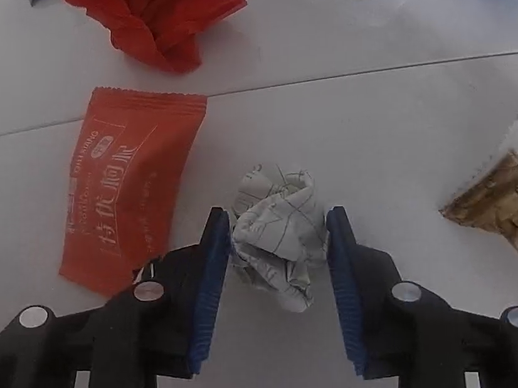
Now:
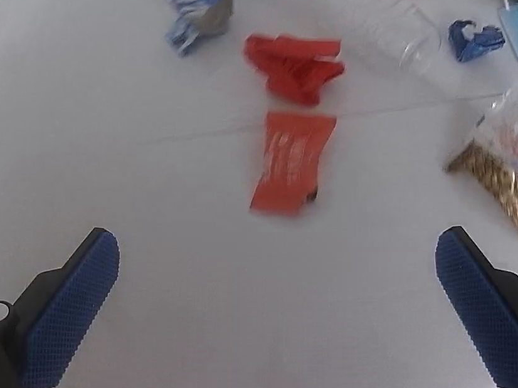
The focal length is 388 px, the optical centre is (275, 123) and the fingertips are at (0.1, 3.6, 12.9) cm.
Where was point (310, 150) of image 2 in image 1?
[149, 168]
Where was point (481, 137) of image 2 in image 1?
out of view
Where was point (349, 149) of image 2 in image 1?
[249, 161]
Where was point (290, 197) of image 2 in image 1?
[105, 271]
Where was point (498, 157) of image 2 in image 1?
out of view
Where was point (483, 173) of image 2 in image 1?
out of view
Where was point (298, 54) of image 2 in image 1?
out of view
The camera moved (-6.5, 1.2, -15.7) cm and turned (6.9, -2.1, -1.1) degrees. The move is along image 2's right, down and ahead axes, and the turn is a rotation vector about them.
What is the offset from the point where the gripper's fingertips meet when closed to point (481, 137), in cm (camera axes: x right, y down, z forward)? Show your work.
In image 1: out of view, so can't triangulate
Depth ≈ 25.4 cm
Right of the camera ≈ 15.0 cm
Down from the camera ≈ 1.0 cm
From the fingertips = (right, down, depth) − fingertips = (15.0, 1.0, 25.4) − (0.1, 3.6, 12.9) = (14.9, -2.6, 12.5) cm
Between the fingers? no
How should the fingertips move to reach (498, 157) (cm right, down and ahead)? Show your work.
In image 1: out of view, so can't triangulate
Depth ≈ 23.4 cm
Right of the camera ≈ 15.3 cm
Down from the camera ≈ 2.3 cm
From the fingertips = (right, down, depth) − fingertips = (15.3, 2.3, 23.4) − (0.1, 3.6, 12.9) = (15.2, -1.3, 10.5) cm
Between the fingers? no
